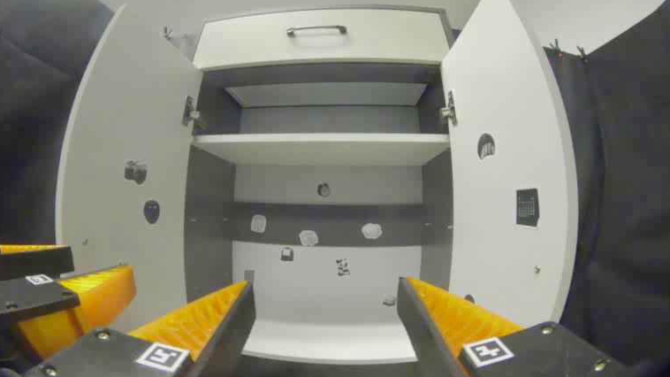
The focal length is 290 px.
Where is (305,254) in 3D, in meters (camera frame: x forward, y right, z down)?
(0.736, -0.077, 0.200)

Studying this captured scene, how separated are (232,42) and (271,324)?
0.729m

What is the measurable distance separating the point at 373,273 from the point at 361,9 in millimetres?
724

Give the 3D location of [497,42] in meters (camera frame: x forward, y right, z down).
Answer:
(0.267, 0.205, -0.197)

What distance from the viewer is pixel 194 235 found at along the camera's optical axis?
1.711ft

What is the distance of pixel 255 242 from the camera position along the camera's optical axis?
0.744 metres

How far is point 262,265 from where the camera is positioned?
0.735 meters

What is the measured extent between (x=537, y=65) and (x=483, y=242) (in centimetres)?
26.1

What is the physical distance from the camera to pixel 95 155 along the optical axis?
0.241 meters

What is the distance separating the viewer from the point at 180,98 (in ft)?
1.383

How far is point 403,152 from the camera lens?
0.558 meters

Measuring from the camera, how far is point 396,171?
29.52 inches

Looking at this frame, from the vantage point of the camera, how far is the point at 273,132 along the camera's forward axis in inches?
29.61

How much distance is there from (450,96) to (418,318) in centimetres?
44.2

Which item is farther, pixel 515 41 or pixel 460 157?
pixel 460 157

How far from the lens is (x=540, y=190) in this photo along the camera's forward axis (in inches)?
8.91

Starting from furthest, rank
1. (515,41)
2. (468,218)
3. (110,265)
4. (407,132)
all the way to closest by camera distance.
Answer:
(407,132), (468,218), (110,265), (515,41)

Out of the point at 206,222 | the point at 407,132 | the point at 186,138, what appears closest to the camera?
the point at 186,138

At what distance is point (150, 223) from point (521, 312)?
0.502m

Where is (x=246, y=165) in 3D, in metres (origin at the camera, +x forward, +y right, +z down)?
(0.768, -0.249, -0.072)

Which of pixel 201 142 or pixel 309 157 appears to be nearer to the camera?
pixel 201 142

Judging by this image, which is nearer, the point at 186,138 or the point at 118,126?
the point at 118,126

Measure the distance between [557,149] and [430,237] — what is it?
470 mm
